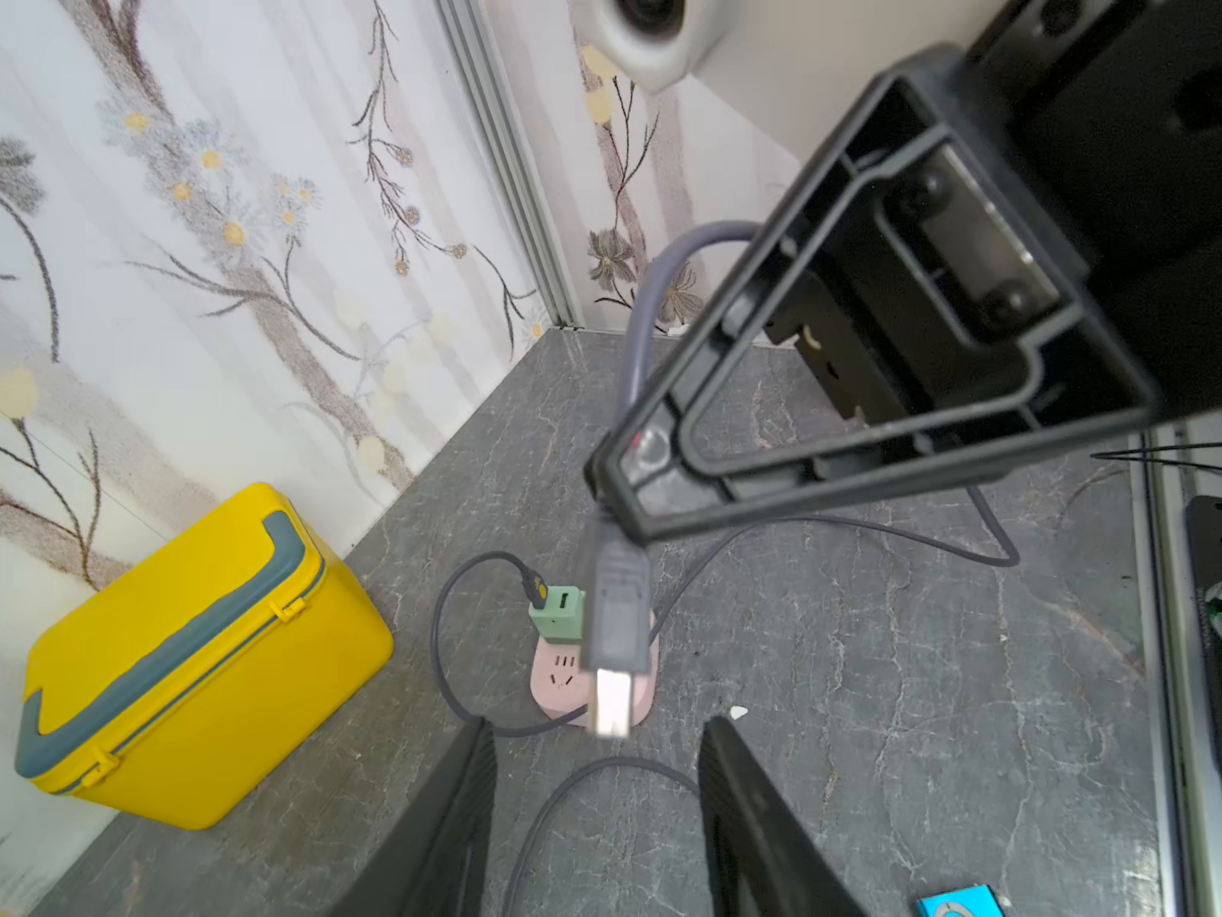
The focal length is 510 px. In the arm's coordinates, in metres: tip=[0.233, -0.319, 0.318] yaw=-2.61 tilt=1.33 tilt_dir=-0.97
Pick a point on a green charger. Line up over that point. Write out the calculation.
Green charger: pixel (559, 614)
Spot straight below the gripper: below the picture
Offset right in the picture: about -0.086 m
Offset up in the picture: about 0.184 m
Picture right, in the arm's axes = (cos(yaw), sin(yaw)) = (cos(-2.61), sin(-2.61)) = (-0.862, -0.507)
Picture up, in the arm's axes = (-sin(yaw), cos(yaw)) = (0.507, -0.862)
Move = offset right * picture right + offset up * picture up = -0.086 * (-0.862, -0.507) + 0.184 * (0.507, -0.862) = (0.167, -0.115) m
Goal = tip + move = (0.233, -0.319) + (0.167, -0.115) = (0.400, -0.434) m
Length of the move = sqrt(0.167^2 + (-0.115)^2) = 0.203 m
Lined up to begin with (within 0.02 m)? 0.203 >= 0.02, so no
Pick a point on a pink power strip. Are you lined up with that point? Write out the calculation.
Pink power strip: pixel (555, 678)
Spot straight below the gripper: below the picture
Offset right in the picture: about -0.101 m
Offset up in the picture: about 0.158 m
Picture right, in the arm's axes = (cos(yaw), sin(yaw)) = (cos(-2.61), sin(-2.61)) = (-0.862, -0.507)
Picture up, in the arm's axes = (-sin(yaw), cos(yaw)) = (0.507, -0.862)
Move = offset right * picture right + offset up * picture up = -0.101 * (-0.862, -0.507) + 0.158 * (0.507, -0.862) = (0.167, -0.085) m
Goal = tip + move = (0.233, -0.319) + (0.167, -0.085) = (0.400, -0.404) m
Length of the move = sqrt(0.167^2 + (-0.085)^2) = 0.187 m
Lined up (within 0.02 m)? 0.187 >= 0.02, so no
